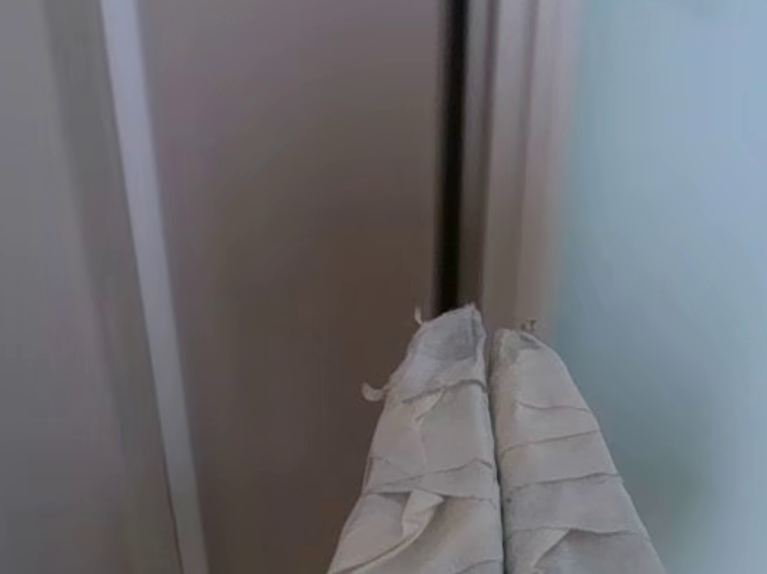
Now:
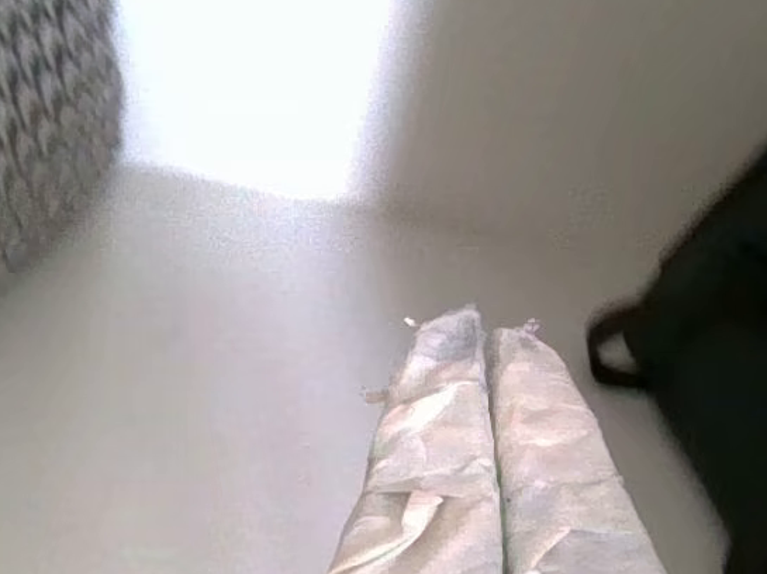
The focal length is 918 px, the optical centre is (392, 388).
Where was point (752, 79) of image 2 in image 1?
out of view
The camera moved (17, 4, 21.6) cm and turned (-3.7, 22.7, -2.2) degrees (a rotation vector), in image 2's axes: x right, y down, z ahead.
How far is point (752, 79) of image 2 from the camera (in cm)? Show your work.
In image 1: out of view, so can't triangulate
Depth by eye ≈ 62.4 cm
